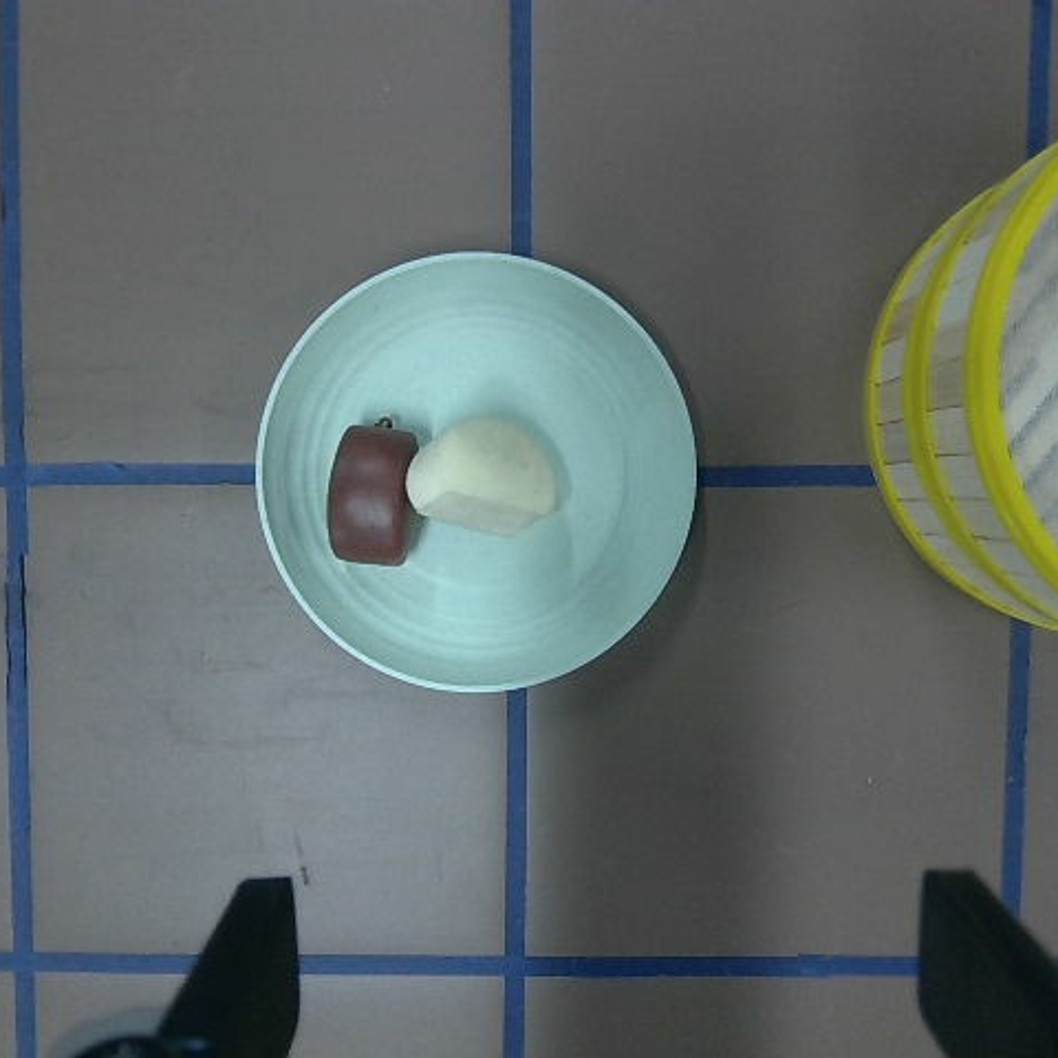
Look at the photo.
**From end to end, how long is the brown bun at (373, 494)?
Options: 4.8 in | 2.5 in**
2.5 in

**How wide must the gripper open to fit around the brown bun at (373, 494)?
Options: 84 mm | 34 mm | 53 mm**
34 mm

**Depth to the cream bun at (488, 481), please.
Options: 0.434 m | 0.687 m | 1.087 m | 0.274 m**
0.434 m

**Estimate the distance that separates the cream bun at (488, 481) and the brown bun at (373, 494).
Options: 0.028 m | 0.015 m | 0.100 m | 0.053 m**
0.053 m

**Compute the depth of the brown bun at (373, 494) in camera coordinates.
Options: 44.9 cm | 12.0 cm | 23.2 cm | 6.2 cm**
44.9 cm

